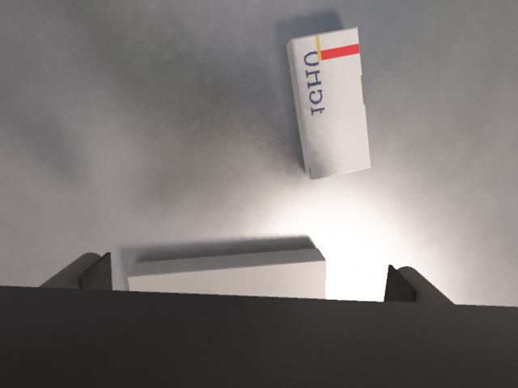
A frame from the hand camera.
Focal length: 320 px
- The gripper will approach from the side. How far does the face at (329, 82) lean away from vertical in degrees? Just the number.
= 90
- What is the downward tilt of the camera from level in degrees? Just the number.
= 74
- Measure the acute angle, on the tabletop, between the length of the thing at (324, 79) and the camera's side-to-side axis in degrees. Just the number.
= 79
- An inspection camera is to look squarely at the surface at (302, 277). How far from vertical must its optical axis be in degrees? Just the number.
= 0
